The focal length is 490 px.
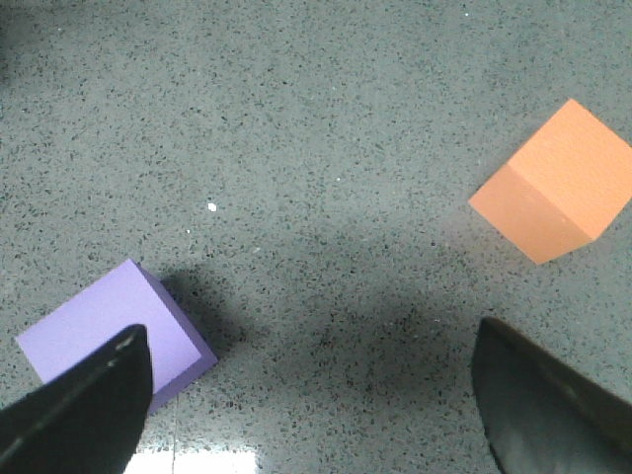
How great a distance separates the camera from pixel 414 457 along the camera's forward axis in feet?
0.901

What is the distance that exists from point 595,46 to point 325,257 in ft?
0.860

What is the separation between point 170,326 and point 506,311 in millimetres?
200

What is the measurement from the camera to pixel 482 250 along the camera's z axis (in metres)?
0.313

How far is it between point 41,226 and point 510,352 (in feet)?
0.942

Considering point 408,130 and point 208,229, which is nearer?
point 208,229

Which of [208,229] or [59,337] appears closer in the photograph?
[59,337]

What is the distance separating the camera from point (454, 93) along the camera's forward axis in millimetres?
346

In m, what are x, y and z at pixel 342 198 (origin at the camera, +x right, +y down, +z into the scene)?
(0.019, -0.017, 0.317)

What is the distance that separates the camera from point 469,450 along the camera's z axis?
0.278 metres

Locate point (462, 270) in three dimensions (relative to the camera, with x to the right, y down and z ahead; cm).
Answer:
(9.5, 2.8, 30.8)

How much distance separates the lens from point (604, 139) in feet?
0.892

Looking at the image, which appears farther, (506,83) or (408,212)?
(506,83)

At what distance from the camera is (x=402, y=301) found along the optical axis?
0.300m

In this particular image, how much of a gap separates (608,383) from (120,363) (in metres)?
0.299

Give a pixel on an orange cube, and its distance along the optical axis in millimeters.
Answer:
[558, 182], 263 millimeters

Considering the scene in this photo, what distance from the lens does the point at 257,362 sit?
28.4 cm

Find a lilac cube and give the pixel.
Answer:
(104, 331)

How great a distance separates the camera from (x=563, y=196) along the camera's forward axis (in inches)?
10.27
